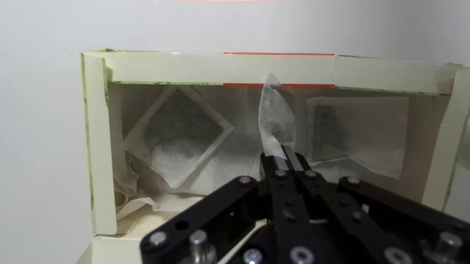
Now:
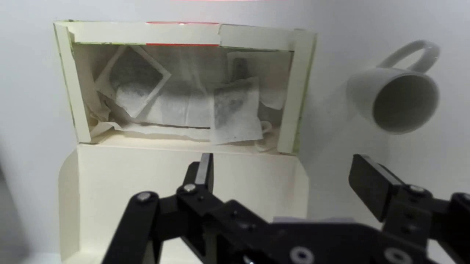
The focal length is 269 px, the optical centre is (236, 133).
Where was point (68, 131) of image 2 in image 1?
[69, 201]
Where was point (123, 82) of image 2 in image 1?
[165, 138]
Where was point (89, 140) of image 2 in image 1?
[114, 231]
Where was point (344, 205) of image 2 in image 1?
out of view
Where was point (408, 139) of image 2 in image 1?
out of view
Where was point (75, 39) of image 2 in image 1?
[113, 78]
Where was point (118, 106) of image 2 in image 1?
[152, 172]
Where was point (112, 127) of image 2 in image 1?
[145, 206]
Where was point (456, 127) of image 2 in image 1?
out of view
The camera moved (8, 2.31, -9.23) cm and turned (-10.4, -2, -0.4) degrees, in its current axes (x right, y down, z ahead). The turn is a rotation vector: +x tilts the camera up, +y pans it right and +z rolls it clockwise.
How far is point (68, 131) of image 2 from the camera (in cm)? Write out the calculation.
Match in image 1: (69, 201)
Lens distortion: small
With the camera's turn undone = (69, 201) rotated by (10.4, 2, 0.4) degrees = (86, 149)
Disparity in x = 86 - 68 = 18 px
Pixels from centre = 86 - 236 = -150 px
Depth = (focal length · move right - pixels from centre · move ahead) / disparity = (269 · 8 - (-150) · (-9.23)) / 18 = (2152 - 1384.5) / 18 = 767.5 / 18 = 42.6 cm
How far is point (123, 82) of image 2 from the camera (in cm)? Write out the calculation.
Match in image 1: (165, 138)
Lens distortion: small
With the camera's turn undone = (165, 138) rotated by (10.4, 2, 0.4) degrees = (174, 88)
Disparity in x = 174 - 123 = 51 px
Pixels from centre = 174 - 236 = -62 px
Depth = (focal length · move right - pixels from centre · move ahead) / disparity = (269 · 8 - (-62) · (-9.23)) / 51 = (2152 - 572.26) / 51 = 1579.74 / 51 = 31.0 cm
